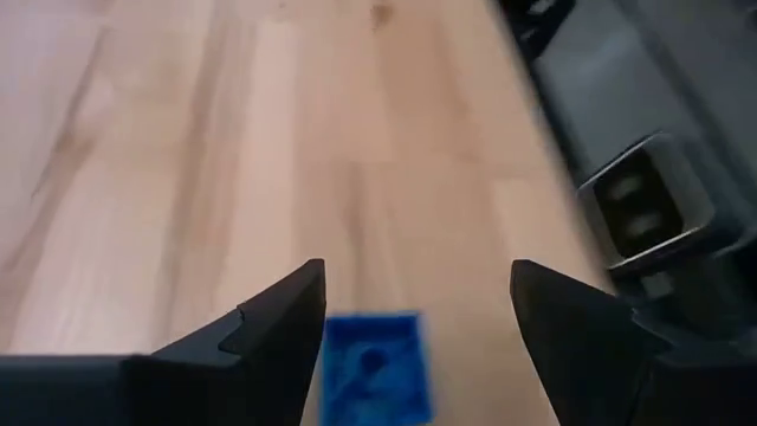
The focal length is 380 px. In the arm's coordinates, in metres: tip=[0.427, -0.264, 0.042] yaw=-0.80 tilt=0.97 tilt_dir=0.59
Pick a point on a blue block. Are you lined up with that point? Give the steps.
Blue block: pixel (373, 367)
Going straight down, the gripper lands at: (383, 325)
Gap right in the picture ≈ -0.003 m
Gap up in the picture ≈ -0.014 m
Picture right, in the arm's axes = (cos(yaw), sin(yaw)) = (cos(-0.80), sin(-0.80)) = (0.697, -0.717)
Picture up, in the arm's axes = (-sin(yaw), cos(yaw)) = (0.717, 0.697)
Move = gap right * picture right + gap up * picture up = -0.003 * (0.697, -0.717) + (-0.014) * (0.717, 0.697) = (-0.012, -0.008) m
New position = tip + move = (0.427, -0.264) + (-0.012, -0.008) = (0.415, -0.272) m
Length of the move = sqrt((-0.012)^2 + (-0.008)^2) = 0.014 m
Lined up (within 0.02 m)? 0.014 < 0.02, so yes
